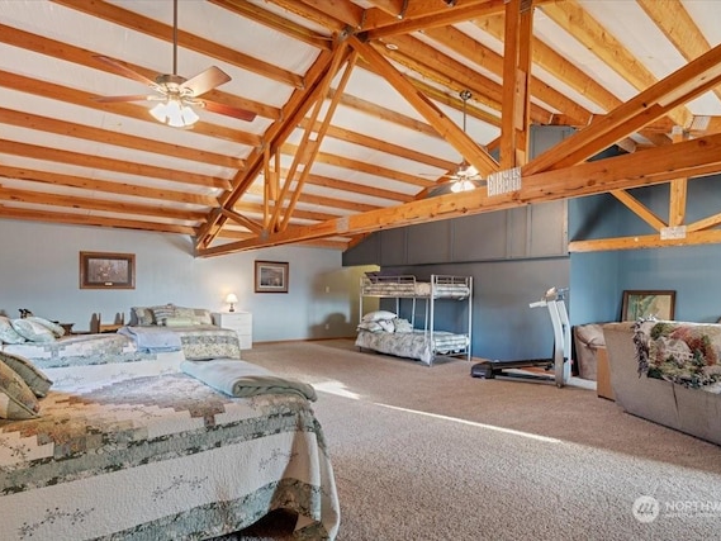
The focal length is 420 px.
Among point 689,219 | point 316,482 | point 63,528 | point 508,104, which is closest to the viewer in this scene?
point 63,528

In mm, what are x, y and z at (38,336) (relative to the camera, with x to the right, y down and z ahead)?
(-3323, 680, 4338)

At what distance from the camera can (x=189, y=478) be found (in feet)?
6.62

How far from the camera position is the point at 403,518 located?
7.73 ft

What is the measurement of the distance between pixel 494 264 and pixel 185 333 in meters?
5.30

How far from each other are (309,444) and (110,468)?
94cm

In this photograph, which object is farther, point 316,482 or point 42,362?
point 42,362

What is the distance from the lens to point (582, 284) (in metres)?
6.78

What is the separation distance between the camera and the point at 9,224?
7227 millimetres

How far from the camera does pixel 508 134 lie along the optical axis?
3.32 meters

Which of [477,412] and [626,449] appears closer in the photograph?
[626,449]

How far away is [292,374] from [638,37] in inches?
217

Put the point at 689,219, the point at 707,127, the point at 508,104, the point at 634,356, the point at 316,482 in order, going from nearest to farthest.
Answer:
the point at 316,482
the point at 508,104
the point at 634,356
the point at 707,127
the point at 689,219

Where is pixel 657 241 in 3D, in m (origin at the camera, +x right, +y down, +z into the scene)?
(4.08, -0.40, 5.80)

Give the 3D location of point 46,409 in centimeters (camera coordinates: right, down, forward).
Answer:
(-162, 72, 217)

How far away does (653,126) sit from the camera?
5210 mm

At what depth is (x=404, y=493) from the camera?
8.65ft

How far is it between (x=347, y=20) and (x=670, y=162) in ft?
10.1

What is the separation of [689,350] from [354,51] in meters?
4.16

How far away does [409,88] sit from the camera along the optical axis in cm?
401

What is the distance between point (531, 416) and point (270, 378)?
298cm

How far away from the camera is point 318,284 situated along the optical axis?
10.7 meters
